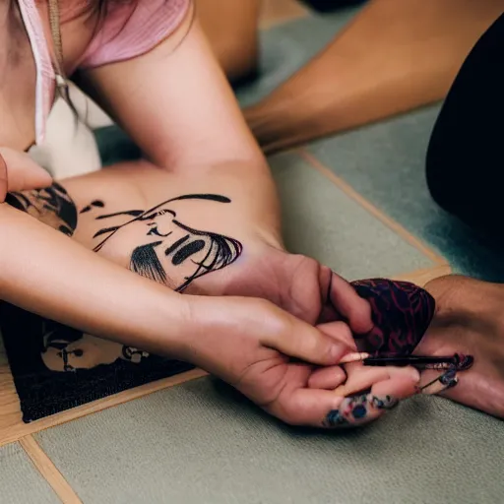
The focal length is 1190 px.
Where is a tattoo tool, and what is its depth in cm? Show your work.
Location: (410, 360)
Endpoints: (342, 358), (472, 362)
Size in the image = sqrt((472 - 342)^2 + (362 - 358)^2) = 130 px
Physical size: about 9.4 cm
Distance = focal length * physical size / size in the image = 1190 * 9.4 / 130 = 86.0 cm
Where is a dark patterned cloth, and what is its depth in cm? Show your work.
Location: (396, 315)
Endpoints: (384, 279), (407, 354)
Size in the image = sqrt((407 - 384)^2 + (354 - 279)^2) = 78 px
Physical size: about 5.9 cm
Distance = focal length * physical size / size in the image = 1190 * 5.9 / 78 = 90.0 cm
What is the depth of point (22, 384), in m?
0.898
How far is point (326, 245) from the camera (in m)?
1.036
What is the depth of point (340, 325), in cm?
86.6
